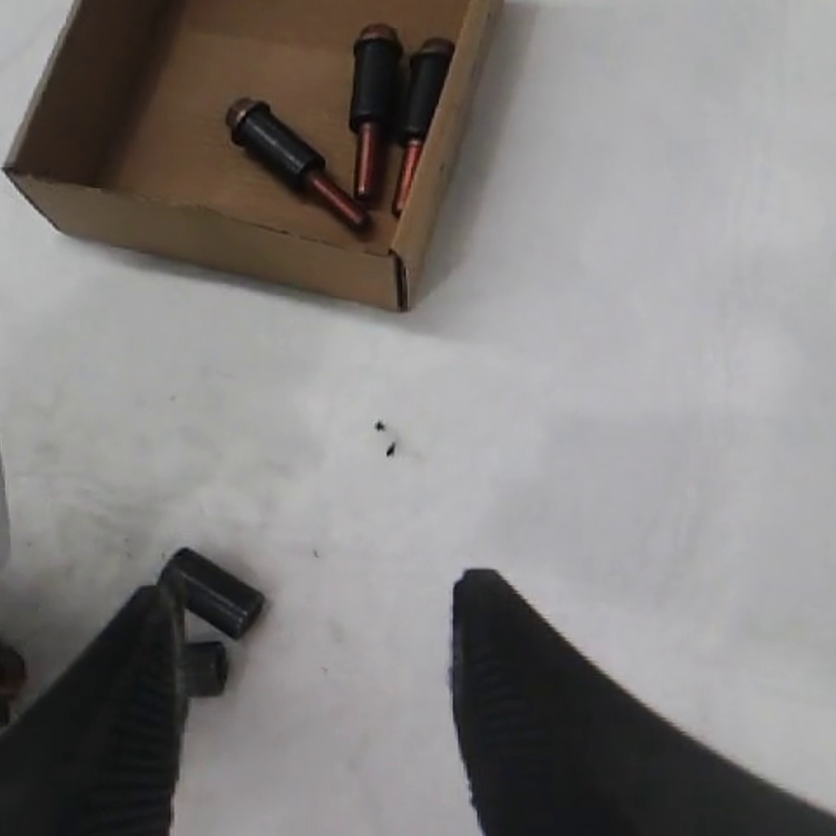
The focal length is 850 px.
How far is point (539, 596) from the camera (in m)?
0.29
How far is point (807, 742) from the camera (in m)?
0.27
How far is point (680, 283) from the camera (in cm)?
31.2
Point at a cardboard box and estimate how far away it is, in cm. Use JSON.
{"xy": [122, 155], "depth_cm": 35.9}
